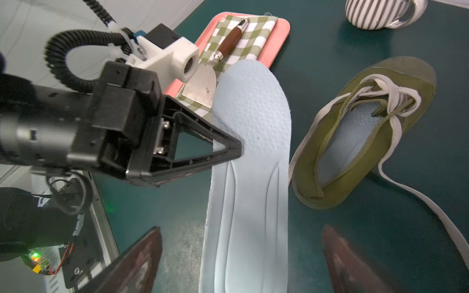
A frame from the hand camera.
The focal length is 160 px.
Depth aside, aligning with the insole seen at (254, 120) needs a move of 0.016 meters right and 0.038 meters up.
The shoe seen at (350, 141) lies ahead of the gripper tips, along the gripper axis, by 0.160 meters.
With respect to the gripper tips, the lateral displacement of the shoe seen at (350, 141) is 0.169 meters right.
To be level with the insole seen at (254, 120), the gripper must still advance 0.083 meters.
